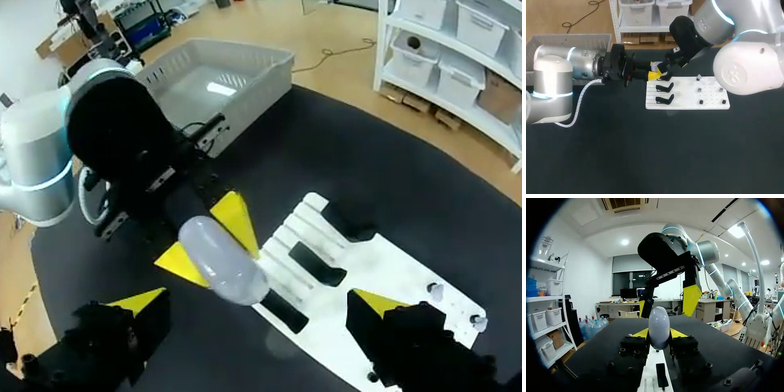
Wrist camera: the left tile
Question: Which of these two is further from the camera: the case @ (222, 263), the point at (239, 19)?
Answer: The point at (239, 19)

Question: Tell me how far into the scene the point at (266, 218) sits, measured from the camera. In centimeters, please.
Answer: 31.7 centimeters

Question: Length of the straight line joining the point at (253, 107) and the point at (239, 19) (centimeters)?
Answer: 320.7 centimeters

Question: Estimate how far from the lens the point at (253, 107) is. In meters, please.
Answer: 0.391 meters

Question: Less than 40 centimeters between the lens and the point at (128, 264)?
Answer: Yes

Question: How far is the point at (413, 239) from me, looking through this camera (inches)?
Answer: 10.3 inches

